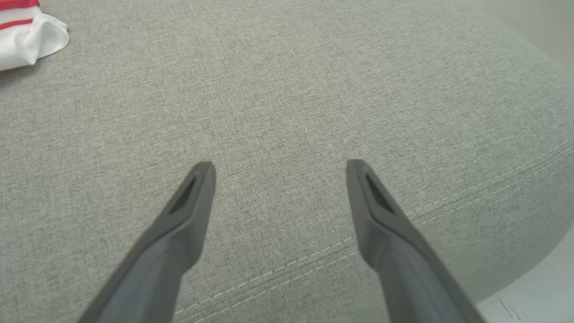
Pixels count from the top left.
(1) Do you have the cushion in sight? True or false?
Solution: True.
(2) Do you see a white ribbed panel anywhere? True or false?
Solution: False.
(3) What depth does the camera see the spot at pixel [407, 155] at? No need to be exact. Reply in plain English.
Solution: Its depth is about 0.20 m.
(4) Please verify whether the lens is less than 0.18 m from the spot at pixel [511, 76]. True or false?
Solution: False.
